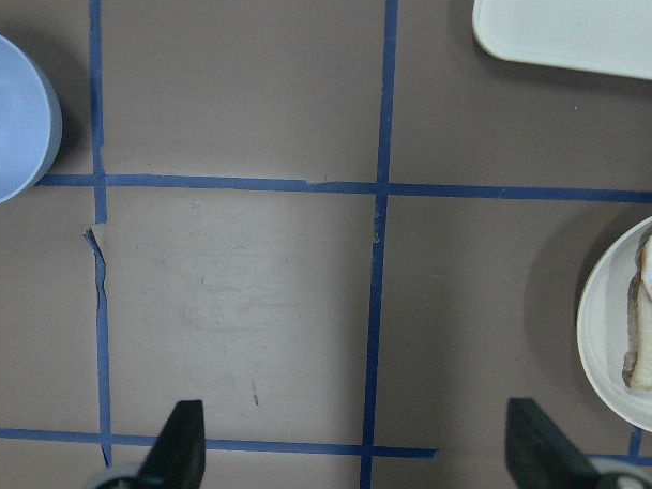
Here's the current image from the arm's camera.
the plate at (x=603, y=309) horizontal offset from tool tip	237 mm to the right
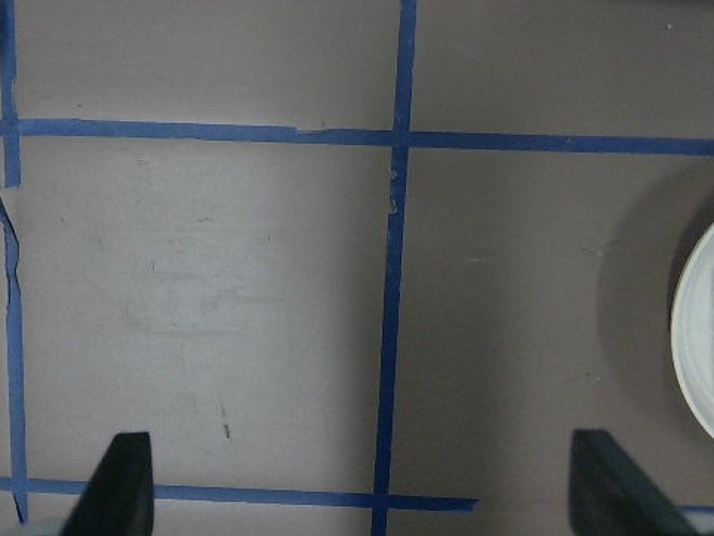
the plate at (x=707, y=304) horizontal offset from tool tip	238 mm to the right
